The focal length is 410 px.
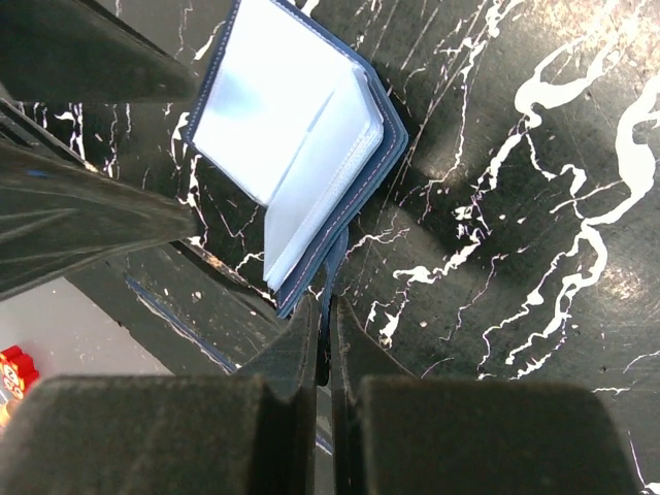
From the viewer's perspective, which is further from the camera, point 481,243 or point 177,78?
point 481,243

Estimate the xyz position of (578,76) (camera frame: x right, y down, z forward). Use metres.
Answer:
(0.099, -0.070, 0.159)

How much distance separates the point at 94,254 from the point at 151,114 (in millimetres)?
170

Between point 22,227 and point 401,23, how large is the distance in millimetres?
169

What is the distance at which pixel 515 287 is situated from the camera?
0.197 meters

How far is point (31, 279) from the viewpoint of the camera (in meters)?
0.129

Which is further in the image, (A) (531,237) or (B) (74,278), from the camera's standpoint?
(B) (74,278)

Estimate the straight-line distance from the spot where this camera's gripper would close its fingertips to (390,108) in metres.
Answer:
0.078

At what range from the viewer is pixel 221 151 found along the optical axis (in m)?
0.245

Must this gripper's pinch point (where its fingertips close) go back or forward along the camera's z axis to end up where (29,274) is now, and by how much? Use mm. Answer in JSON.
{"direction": "back", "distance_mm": 20}

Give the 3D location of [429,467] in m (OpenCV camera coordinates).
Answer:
(0.007, 0.016, 0.029)

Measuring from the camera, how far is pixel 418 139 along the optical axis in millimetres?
196

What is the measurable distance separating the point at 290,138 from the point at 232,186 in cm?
6.2

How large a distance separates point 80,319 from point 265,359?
403mm

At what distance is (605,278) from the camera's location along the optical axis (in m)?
0.178

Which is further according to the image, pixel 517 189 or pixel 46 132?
pixel 46 132

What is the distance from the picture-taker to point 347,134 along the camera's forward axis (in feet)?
0.534

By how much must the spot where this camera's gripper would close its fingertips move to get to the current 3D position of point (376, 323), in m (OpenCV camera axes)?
(0.029, 0.023, 0.093)

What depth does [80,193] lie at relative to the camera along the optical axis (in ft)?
0.371

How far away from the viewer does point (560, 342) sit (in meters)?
0.196

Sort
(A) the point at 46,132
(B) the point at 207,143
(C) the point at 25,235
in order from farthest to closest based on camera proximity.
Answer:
(A) the point at 46,132 > (B) the point at 207,143 > (C) the point at 25,235

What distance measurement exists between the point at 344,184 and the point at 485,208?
78 mm

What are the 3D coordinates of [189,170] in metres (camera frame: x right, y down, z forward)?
(-0.095, -0.055, 0.272)

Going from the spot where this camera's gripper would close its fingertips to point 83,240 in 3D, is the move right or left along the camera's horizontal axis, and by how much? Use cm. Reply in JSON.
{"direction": "left", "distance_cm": 7.9}

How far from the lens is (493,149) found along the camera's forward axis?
0.597 ft

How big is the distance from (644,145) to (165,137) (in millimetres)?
264

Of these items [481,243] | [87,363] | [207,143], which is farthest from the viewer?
[87,363]
